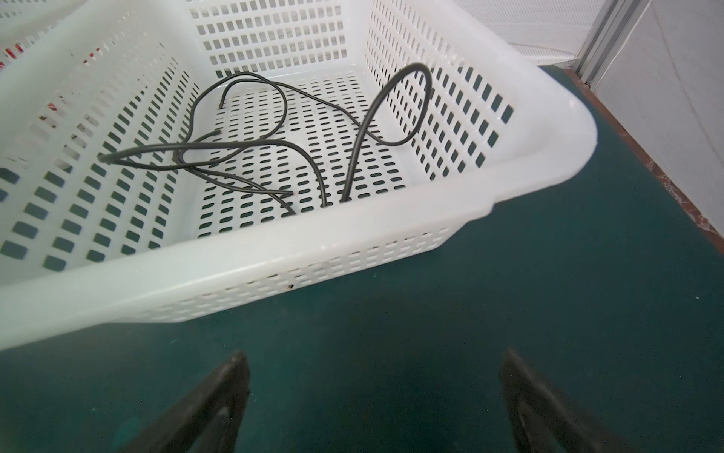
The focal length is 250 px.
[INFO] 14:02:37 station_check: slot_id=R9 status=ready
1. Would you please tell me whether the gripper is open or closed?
The gripper is open, with its two fingers spread apart.
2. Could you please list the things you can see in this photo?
White plastic basket, black cables, dark green surface, gripper fingers
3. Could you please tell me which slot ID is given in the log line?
The slot ID in the log line is R9.
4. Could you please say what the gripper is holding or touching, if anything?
The gripper does not appear to be holding anything.
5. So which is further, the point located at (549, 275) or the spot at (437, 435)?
Probably the point located at (549, 275).
